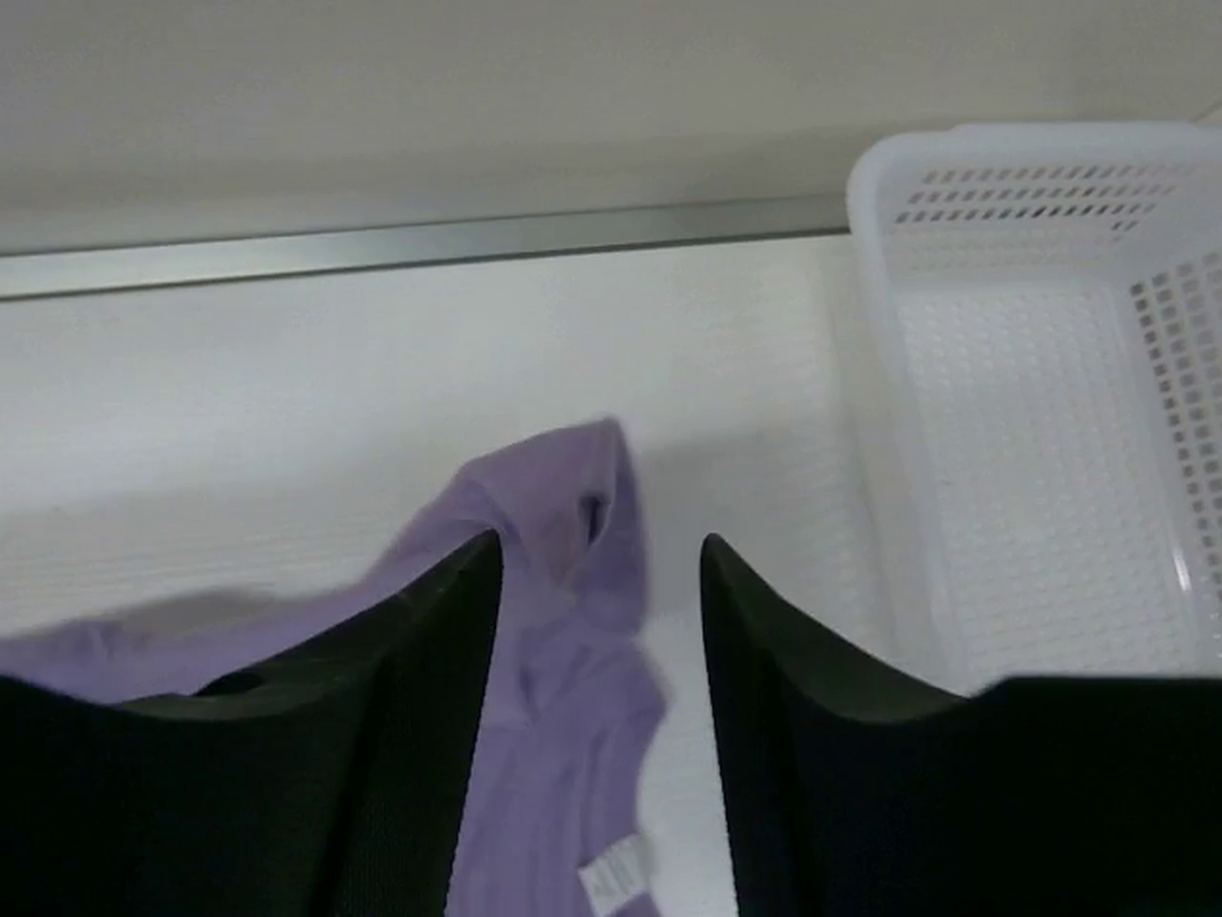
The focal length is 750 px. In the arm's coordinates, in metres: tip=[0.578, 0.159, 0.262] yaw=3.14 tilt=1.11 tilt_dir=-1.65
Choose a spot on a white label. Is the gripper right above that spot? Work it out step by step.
White label: pixel (615, 879)
Where the gripper would land: (545, 599)
Gap right in the image ≈ 0.037 m
Gap up in the image ≈ -0.131 m
Image right, in the arm's axes = (cos(yaw), sin(yaw)) = (cos(3.14), sin(3.14)) = (-1.000, 0.002)
Image up, in the arm's axes = (-sin(yaw), cos(yaw)) = (-0.002, -1.000)
Move = gap right * image right + gap up * image up = 0.037 * (-1.000, 0.002) + (-0.131) * (-0.002, -1.000) = (-0.037, 0.131) m
Goal = tip + move = (0.578, 0.159) + (-0.037, 0.131) = (0.541, 0.290) m
Distance to move = sqrt((-0.037)^2 + 0.131^2) = 0.136 m
Lined up (within 0.02 m)? 0.136 >= 0.02, so no
